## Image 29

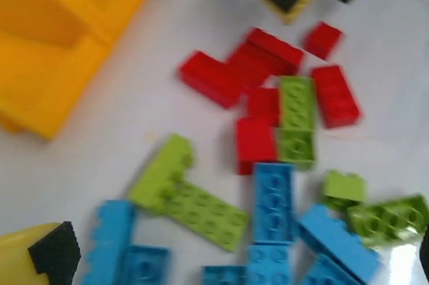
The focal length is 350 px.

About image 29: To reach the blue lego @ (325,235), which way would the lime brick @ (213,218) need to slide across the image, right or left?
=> right
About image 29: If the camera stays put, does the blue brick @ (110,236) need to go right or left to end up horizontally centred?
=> right
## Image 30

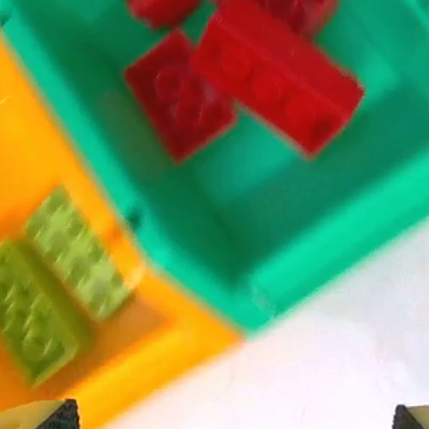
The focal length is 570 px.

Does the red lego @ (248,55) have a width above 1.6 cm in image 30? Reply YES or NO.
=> YES
